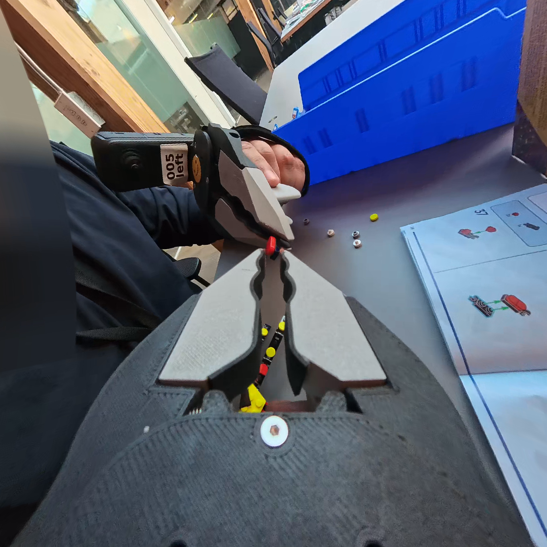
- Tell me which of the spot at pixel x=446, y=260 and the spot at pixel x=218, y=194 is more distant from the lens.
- The spot at pixel x=218, y=194.
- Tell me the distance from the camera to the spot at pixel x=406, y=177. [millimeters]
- Around 266 millimetres.
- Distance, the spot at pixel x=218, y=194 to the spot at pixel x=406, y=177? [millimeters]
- Around 215 millimetres.
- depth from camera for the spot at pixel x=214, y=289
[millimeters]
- Around 99 millimetres.
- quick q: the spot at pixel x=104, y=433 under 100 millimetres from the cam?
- Yep.
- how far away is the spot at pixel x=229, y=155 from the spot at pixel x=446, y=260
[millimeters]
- Around 185 millimetres.
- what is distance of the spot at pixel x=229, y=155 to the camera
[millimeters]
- Around 180 millimetres.
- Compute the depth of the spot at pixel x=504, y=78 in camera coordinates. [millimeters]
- Around 201 millimetres.
